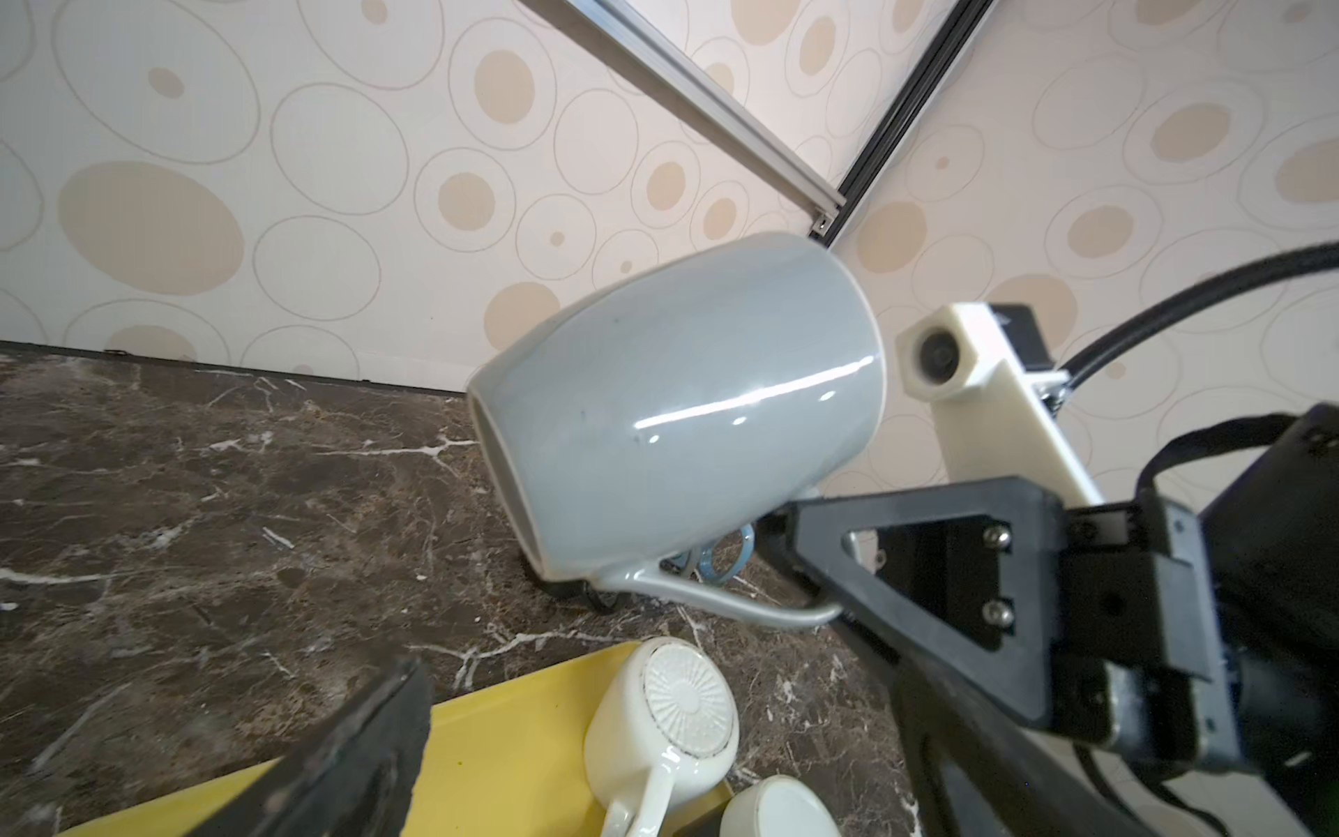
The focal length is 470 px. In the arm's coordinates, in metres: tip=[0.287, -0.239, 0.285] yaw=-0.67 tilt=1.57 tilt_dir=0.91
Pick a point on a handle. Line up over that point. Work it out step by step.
Handle: pixel (644, 579)
Going straight down, the gripper lands: below the image
Offset right in the image ≈ -0.002 m
Offset up in the image ≈ 0.032 m
Image right, in the arm's axes = (cos(yaw), sin(yaw)) = (cos(-0.67), sin(-0.67)) = (0.784, -0.621)
Image up, in the arm's axes = (-sin(yaw), cos(yaw)) = (0.621, 0.784)
Move = offset right × image right + offset up × image up = -0.002 × (0.784, -0.621) + 0.032 × (0.621, 0.784) = (0.018, 0.026) m
New position = tip + move = (0.287, -0.239) + (0.018, 0.026) = (0.305, -0.213) m
Distance to move = √(0.018² + 0.026²) = 0.032 m
Lined up before the move (within 0.02 m)? 0.032 ≥ 0.02, so no
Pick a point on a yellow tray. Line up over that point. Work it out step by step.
Yellow tray: pixel (504, 771)
Going straight down, the gripper lands: below the image
Offset right in the image ≈ 0.034 m
Offset up in the image ≈ 0.121 m
Image right, in the arm's axes = (cos(yaw), sin(yaw)) = (cos(-0.67), sin(-0.67)) = (0.784, -0.621)
Image up, in the arm's axes = (-sin(yaw), cos(yaw)) = (0.621, 0.784)
Move = offset right × image right + offset up × image up = 0.034 × (0.784, -0.621) + 0.121 × (0.621, 0.784) = (0.102, 0.074) m
New position = tip + move = (0.287, -0.239) + (0.102, 0.074) = (0.389, -0.165) m
Distance to move = √(0.102² + 0.074²) = 0.126 m
Lined up before the move (within 0.02 m)? 0.126 ≥ 0.02, so no
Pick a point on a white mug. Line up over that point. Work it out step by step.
White mug: pixel (662, 736)
Going straight down, the gripper lands: below the image
Offset right in the image ≈ 0.106 m
Offset up in the image ≈ 0.119 m
Image right, in the arm's axes = (cos(yaw), sin(yaw)) = (cos(-0.67), sin(-0.67)) = (0.784, -0.621)
Image up, in the arm's axes = (-sin(yaw), cos(yaw)) = (0.621, 0.784)
Move = offset right × image right + offset up × image up = 0.106 × (0.784, -0.621) + 0.119 × (0.621, 0.784) = (0.157, 0.027) m
New position = tip + move = (0.287, -0.239) + (0.157, 0.027) = (0.444, -0.212) m
Distance to move = √(0.157² + 0.027²) = 0.159 m
Lined up before the move (within 0.02 m)? 0.159 ≥ 0.02, so no
